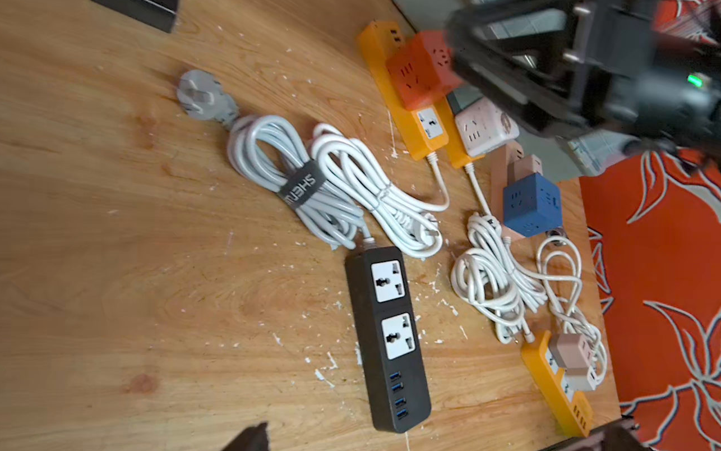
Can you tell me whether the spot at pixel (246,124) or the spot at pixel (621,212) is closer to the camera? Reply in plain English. The spot at pixel (246,124) is nearer the lens.
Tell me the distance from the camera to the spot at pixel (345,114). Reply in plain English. Depth: 42 cm.
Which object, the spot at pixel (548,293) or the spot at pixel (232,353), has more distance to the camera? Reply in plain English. It's the spot at pixel (548,293).
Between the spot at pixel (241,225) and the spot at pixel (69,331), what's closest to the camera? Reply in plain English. The closer one is the spot at pixel (69,331).
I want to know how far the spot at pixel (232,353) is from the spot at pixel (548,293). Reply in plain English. Around 46 cm, point to point.
